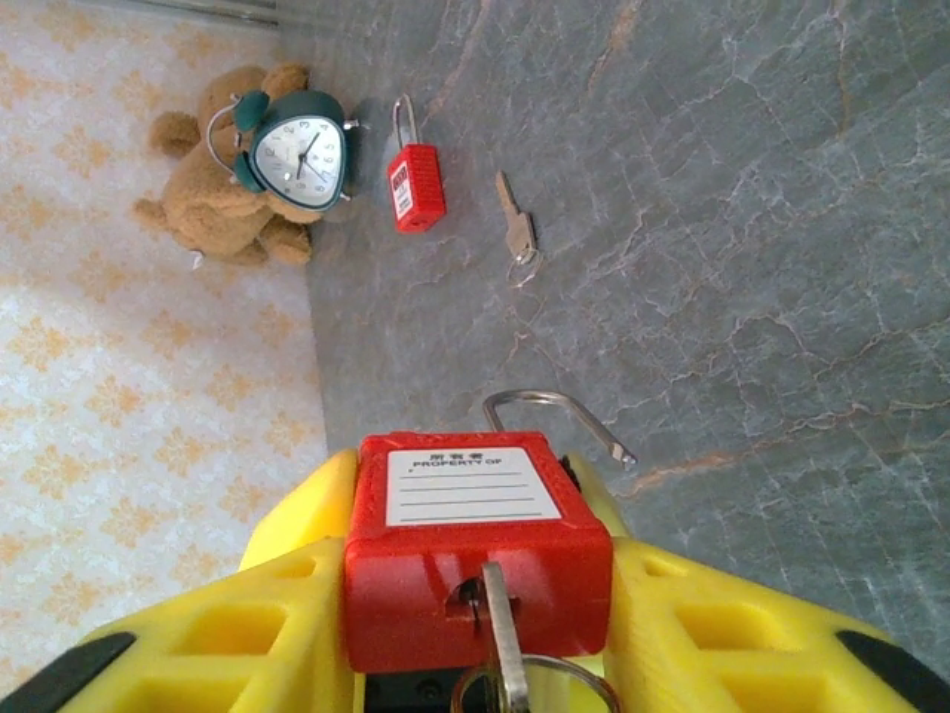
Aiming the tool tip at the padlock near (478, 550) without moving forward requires 0.001 m left and 0.014 m up.
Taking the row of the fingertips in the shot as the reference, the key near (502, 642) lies below it.
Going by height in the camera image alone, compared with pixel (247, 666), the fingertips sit higher.
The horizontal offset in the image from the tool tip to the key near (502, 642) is 0.002 m right.
